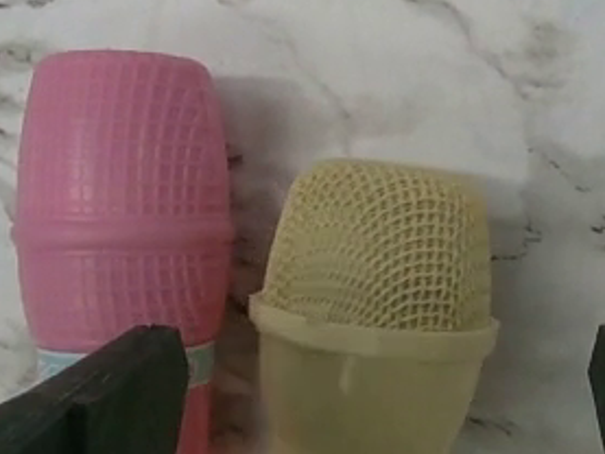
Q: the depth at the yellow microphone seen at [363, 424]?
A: 6.2 inches from the camera.
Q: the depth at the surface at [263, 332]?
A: 6.5 inches from the camera.
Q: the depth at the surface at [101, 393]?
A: 4.5 inches from the camera.
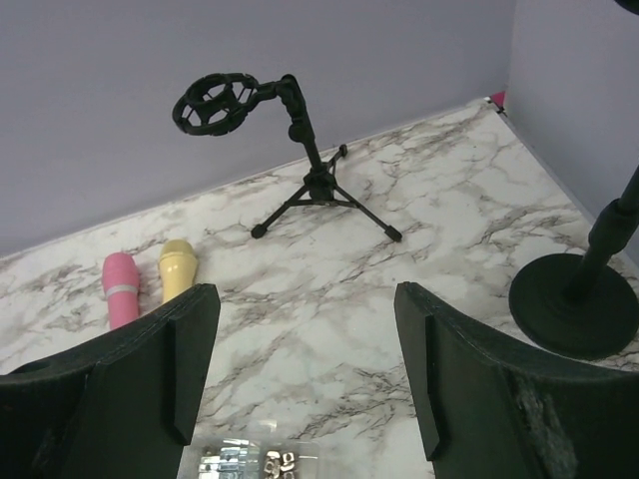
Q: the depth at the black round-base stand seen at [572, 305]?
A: 14.5 inches from the camera.
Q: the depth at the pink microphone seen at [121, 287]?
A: 19.6 inches from the camera.
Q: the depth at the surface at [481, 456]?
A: 2.9 inches from the camera.
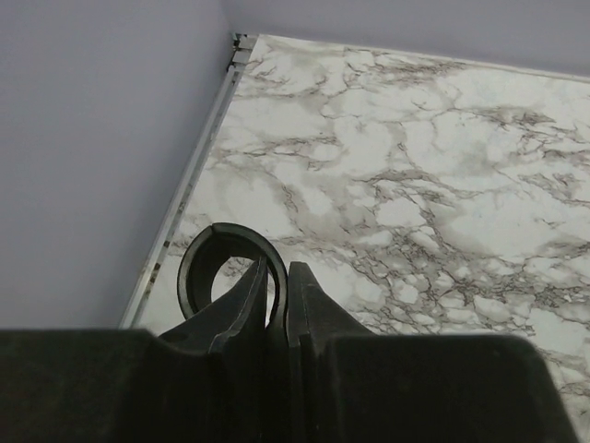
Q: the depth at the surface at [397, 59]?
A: 20.7 inches from the camera.
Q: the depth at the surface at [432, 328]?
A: 15.5 inches from the camera.
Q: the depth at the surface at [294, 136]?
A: 19.5 inches from the camera.
